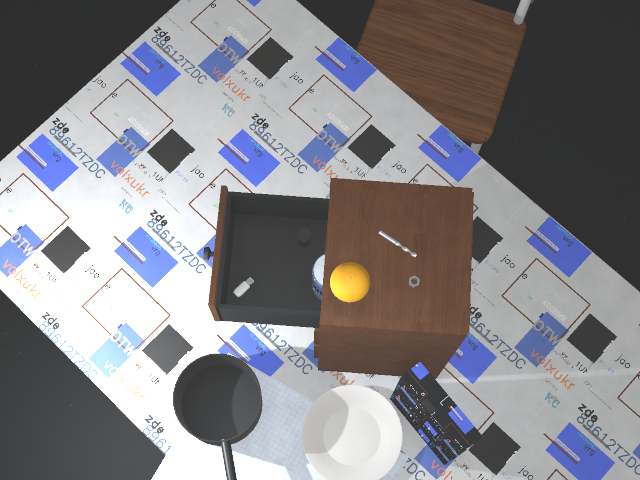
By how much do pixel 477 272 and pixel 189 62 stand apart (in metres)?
0.923

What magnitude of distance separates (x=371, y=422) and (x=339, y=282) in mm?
610

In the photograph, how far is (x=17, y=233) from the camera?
2525 millimetres

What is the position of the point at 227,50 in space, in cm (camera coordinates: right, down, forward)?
(-24.3, -49.7, 267.7)

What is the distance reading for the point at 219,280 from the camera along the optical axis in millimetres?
2012

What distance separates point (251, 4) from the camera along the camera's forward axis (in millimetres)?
2717

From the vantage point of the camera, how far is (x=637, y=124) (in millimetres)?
3345

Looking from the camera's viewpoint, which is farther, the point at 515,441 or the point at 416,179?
the point at 416,179

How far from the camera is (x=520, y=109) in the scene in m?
3.358

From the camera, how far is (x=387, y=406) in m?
2.386

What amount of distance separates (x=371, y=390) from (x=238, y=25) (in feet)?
3.369

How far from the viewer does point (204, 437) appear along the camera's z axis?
2378 millimetres

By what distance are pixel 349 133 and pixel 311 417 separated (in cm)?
73.1

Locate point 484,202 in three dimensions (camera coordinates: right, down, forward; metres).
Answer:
(0.413, -0.094, 2.559)

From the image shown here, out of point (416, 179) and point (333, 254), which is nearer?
point (333, 254)

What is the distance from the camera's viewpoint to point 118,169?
2577 millimetres
